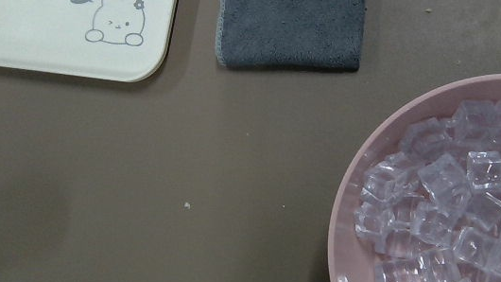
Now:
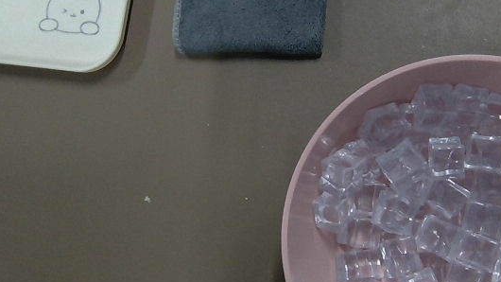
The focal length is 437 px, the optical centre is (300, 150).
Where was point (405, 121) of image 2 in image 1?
[446, 135]
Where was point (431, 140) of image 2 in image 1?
[470, 154]
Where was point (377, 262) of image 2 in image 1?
[414, 271]
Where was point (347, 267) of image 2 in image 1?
[385, 275]
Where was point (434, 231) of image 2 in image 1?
[471, 242]
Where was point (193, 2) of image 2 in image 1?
[235, 16]
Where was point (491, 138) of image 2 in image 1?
out of view
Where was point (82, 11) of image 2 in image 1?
[127, 23]
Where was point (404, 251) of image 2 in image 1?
[441, 261]
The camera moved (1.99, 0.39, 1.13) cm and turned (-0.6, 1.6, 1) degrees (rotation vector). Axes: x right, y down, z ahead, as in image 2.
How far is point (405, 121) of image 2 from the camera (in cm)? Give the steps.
Same point in image 1: (446, 135)
Lens distortion: small
With the camera's turn undone = (446, 135) rotated by (0.6, -1.6, -1) degrees = (432, 128)
Disparity in x = 432 - 405 = 27 px
Pixels from centre = 432 - 300 = 132 px
Depth = (focal length * move right - pixels from centre * move ahead) / disparity = (437 * 1.99 - 132 * 1.13) / 27 = (869.63 - 149.16) / 27 = 720.47 / 27 = 26.7 cm
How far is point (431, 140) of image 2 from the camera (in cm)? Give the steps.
Same point in image 1: (470, 154)
Lens distortion: small
With the camera's turn undone = (470, 154) rotated by (0.6, -1.6, -1) degrees = (456, 147)
Disparity in x = 456 - 431 = 25 px
Pixels from centre = 456 - 300 = 156 px
Depth = (focal length * move right - pixels from centre * move ahead) / disparity = (437 * 1.99 - 156 * 1.13) / 25 = (869.63 - 176.28) / 25 = 693.35 / 25 = 27.7 cm
